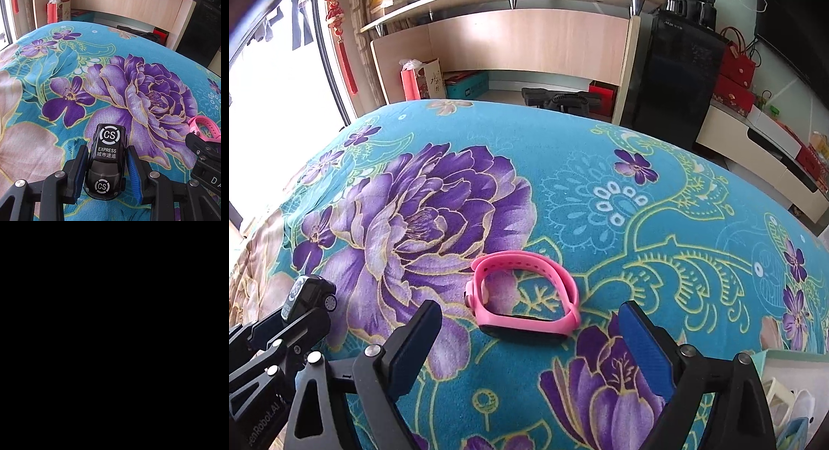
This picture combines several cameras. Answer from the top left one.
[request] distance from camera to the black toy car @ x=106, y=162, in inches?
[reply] Looks like 4.0 inches.
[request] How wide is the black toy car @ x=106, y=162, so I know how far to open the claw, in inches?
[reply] About 1.2 inches across.
